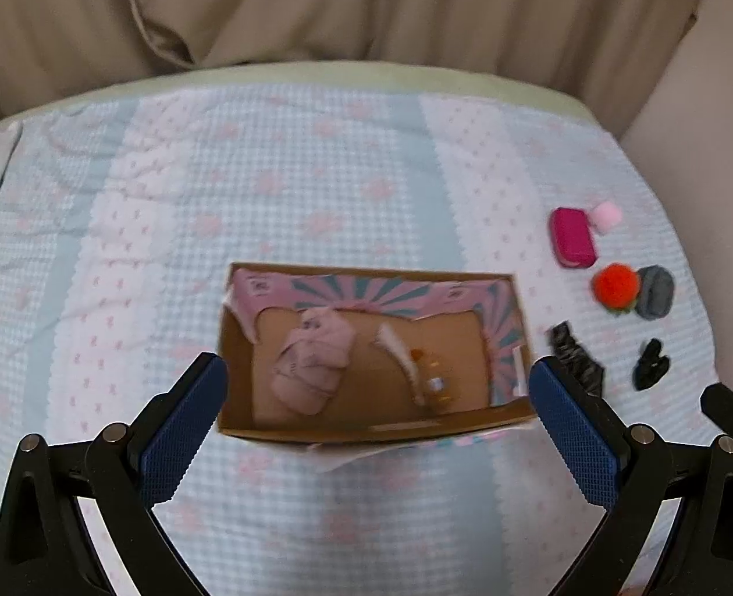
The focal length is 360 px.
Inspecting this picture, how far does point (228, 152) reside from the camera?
21.77 inches

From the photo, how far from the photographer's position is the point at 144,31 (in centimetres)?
47.8

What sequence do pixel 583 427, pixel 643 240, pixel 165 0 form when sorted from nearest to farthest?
1. pixel 583 427
2. pixel 165 0
3. pixel 643 240

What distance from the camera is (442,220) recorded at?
544 millimetres

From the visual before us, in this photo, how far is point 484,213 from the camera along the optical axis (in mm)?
559

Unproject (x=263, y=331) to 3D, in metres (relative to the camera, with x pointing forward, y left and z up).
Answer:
(0.430, 0.127, -0.043)

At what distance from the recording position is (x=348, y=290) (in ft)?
1.314

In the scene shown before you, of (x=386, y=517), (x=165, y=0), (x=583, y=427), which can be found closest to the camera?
(x=583, y=427)

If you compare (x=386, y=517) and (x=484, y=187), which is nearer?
(x=386, y=517)

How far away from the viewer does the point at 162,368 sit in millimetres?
404

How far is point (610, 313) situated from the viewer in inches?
20.11

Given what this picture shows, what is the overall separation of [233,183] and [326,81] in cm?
32.6

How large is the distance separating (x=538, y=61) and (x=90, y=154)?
3.565 ft

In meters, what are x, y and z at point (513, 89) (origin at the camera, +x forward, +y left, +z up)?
(0.732, -0.369, 0.516)

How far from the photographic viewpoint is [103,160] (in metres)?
0.520

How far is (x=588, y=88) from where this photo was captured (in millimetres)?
732

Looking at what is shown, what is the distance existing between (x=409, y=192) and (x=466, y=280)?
0.738ft

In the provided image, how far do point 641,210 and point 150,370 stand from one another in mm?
968

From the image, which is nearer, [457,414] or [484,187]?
[457,414]

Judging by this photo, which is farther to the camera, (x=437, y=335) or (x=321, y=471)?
(x=437, y=335)

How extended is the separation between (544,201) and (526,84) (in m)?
0.432

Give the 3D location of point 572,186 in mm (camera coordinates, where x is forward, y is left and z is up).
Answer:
(617, -421, 219)

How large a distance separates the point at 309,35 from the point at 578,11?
26.45 inches
